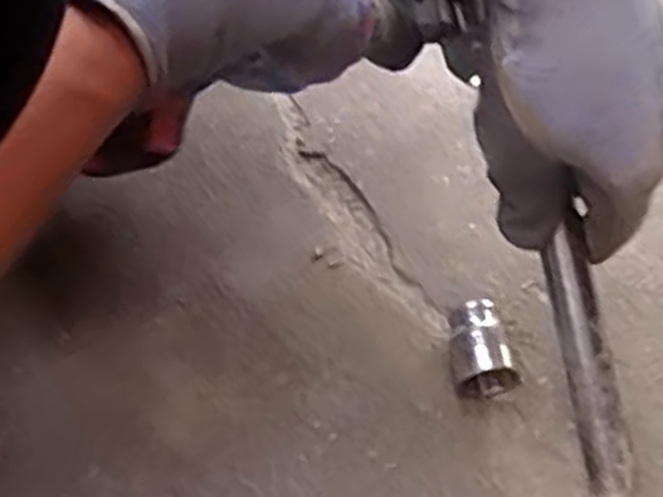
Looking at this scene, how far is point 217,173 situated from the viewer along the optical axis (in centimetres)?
50.7

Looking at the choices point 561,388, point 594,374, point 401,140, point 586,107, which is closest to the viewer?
point 586,107

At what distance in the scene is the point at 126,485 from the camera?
0.419 metres

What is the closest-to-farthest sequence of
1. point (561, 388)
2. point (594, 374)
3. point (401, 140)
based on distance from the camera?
point (594, 374)
point (561, 388)
point (401, 140)

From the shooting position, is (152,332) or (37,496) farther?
(152,332)

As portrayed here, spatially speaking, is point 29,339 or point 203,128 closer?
point 29,339

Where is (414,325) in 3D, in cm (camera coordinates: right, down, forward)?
(4.0, 3.7, 45.9)

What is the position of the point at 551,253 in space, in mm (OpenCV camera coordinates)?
(95, 2, 405)

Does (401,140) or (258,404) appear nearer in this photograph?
(258,404)

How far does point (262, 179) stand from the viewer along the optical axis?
50.3 cm

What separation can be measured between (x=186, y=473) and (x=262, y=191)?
15.4 centimetres

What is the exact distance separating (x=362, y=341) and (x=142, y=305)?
11.0cm

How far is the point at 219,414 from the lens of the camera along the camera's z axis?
437 mm

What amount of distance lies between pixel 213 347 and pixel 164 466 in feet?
0.201

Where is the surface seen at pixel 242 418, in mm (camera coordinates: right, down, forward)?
(-41, 78, 435)

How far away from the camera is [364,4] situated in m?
0.382

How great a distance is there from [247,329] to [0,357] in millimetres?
117

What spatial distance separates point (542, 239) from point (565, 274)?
18mm

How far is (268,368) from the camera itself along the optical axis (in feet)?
1.469

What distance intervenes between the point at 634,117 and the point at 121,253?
0.268 metres

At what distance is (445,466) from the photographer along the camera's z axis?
421 mm

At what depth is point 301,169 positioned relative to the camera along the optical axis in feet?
1.673

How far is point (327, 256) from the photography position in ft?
1.570
